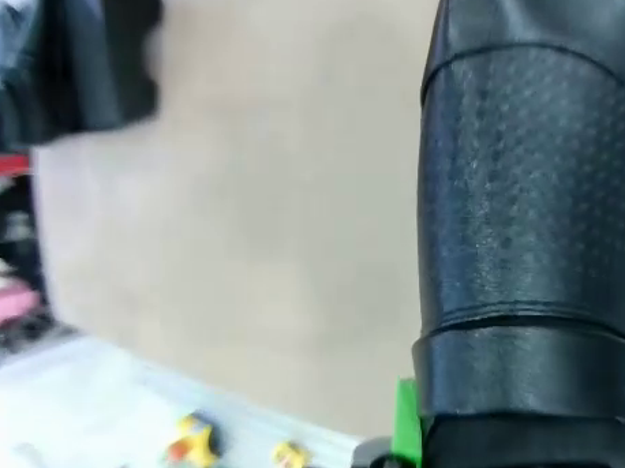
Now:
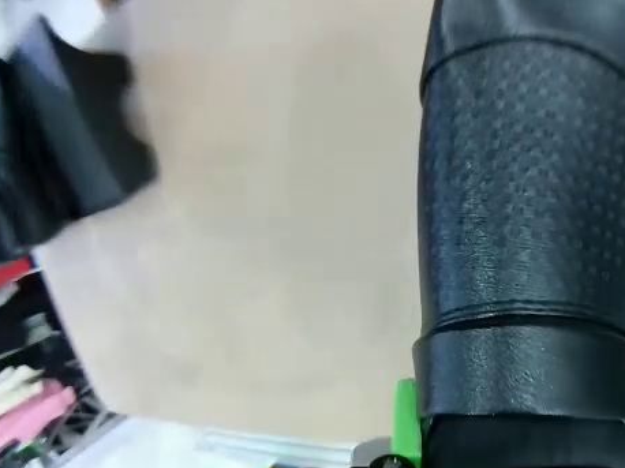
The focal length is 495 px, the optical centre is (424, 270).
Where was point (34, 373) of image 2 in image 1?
[7, 268]
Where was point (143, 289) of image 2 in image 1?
[120, 213]
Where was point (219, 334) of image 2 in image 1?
[173, 272]
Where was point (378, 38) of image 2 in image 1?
[370, 41]
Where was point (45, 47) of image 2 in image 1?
out of view
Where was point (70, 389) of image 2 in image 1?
[34, 293]
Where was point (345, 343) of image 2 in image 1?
[277, 307]
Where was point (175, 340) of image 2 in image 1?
[135, 267]
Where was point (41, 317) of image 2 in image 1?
[24, 218]
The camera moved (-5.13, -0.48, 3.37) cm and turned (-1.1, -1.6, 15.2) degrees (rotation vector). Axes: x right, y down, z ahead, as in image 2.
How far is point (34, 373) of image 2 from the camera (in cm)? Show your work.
In image 1: (7, 268)
Lens distortion: too large to triangulate
Estimated depth ≈ 136.6 cm
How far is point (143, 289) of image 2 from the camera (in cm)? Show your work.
In image 1: (120, 213)
Lens distortion: too large to triangulate
Estimated depth ≈ 62.6 cm
